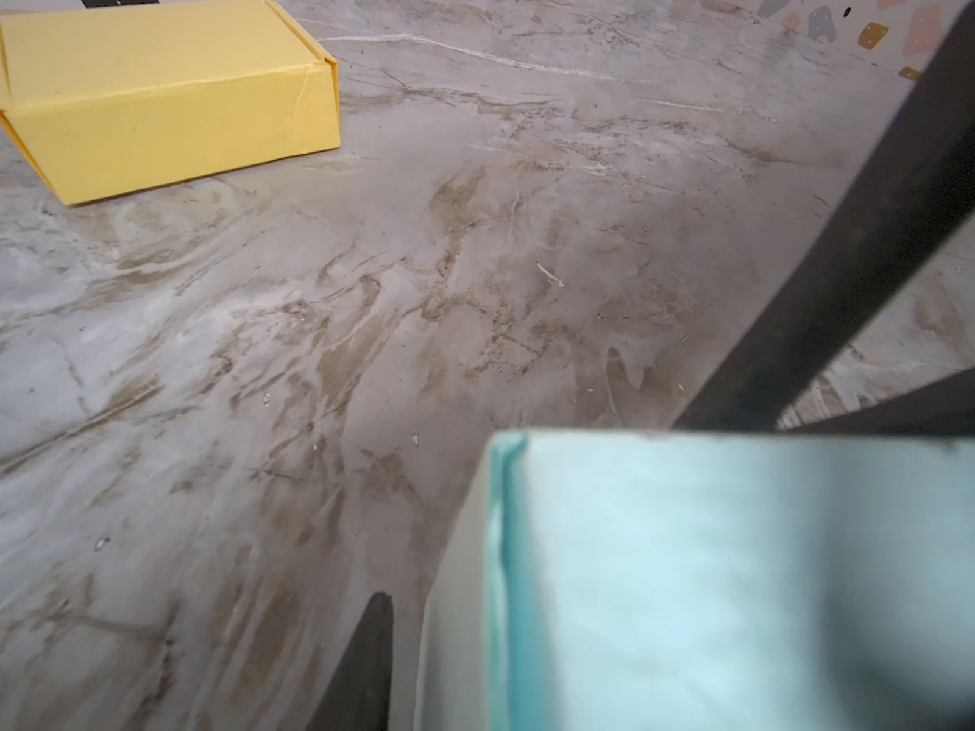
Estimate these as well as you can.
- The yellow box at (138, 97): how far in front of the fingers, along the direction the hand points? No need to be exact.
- Roughly 7 inches.
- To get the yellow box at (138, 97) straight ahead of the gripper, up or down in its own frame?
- Up.
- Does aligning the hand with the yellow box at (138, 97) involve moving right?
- No.
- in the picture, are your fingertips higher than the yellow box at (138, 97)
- No.
